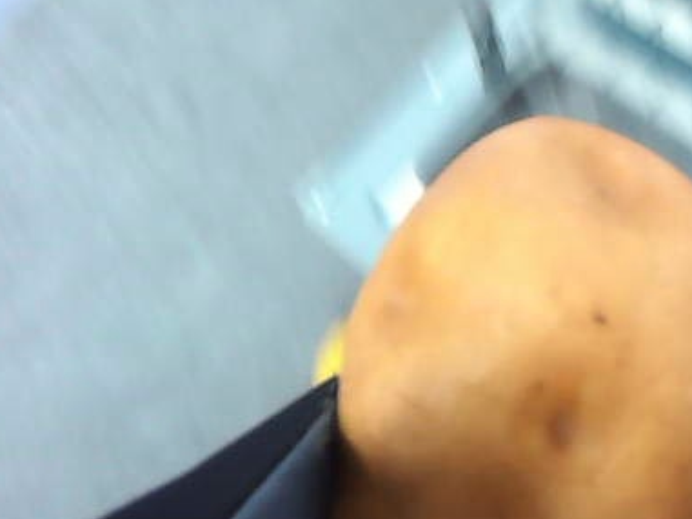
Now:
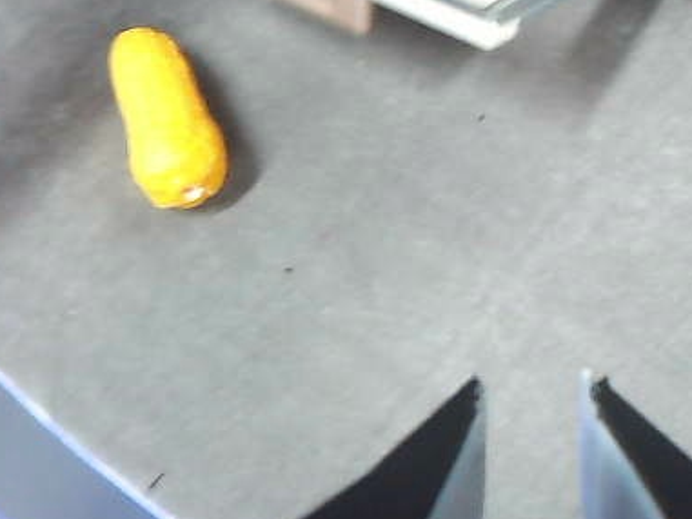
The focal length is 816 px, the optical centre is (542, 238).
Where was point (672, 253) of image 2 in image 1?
out of view
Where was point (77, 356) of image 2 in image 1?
out of view
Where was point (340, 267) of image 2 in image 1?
out of view
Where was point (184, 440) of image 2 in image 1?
out of view
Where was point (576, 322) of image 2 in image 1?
out of view
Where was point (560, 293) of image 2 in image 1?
out of view
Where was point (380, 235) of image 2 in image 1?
out of view
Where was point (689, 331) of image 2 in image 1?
out of view
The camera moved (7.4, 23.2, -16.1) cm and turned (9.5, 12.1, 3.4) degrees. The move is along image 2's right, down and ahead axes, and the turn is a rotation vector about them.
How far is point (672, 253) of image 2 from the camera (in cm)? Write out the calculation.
Same point in image 1: out of view, so can't triangulate
Depth by eye: about 41.3 cm
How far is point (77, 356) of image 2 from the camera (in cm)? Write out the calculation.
Same point in image 1: out of view, so can't triangulate
Depth by eye: about 40.3 cm
